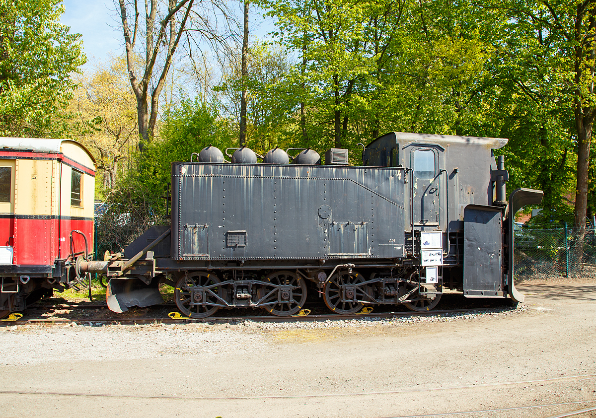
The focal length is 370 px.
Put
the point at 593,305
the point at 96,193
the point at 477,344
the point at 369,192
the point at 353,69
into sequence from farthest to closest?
the point at 96,193
the point at 353,69
the point at 593,305
the point at 369,192
the point at 477,344

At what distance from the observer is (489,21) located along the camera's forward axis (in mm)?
13109

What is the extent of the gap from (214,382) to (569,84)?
13.7 metres

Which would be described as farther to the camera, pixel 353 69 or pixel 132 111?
pixel 132 111

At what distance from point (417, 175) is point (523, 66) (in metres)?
8.18

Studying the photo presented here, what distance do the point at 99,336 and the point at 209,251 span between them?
2304mm

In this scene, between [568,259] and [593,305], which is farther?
[568,259]

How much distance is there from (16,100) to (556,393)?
14399 millimetres

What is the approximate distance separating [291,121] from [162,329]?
9024mm

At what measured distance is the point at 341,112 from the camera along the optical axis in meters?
12.7

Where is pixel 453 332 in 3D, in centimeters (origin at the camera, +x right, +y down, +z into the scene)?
(280, 223, 666)

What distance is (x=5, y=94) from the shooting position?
11.1 m

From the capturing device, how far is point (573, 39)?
40.3 feet

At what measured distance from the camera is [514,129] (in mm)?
13016

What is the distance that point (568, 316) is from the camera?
7688 millimetres

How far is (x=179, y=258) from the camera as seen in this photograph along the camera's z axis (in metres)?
6.57

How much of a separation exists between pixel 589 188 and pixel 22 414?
59.3 ft

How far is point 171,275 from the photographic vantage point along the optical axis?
24.0ft

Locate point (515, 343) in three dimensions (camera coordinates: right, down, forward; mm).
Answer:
(3583, 2218, 6066)

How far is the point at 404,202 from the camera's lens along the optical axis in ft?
24.0

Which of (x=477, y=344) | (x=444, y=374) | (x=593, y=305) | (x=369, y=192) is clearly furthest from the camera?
(x=593, y=305)

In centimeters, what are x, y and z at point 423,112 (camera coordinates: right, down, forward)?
(401, -306, 1173)

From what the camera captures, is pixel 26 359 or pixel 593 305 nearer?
pixel 26 359
